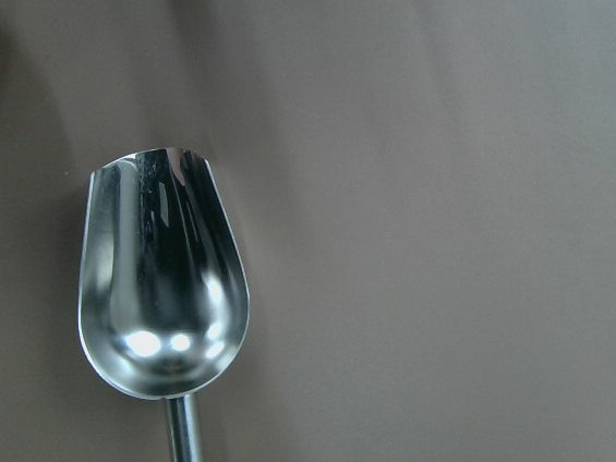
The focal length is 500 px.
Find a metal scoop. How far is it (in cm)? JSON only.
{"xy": [164, 311], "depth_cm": 30.9}
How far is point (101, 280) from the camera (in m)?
0.300
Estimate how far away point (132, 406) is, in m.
0.335
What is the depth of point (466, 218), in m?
0.342
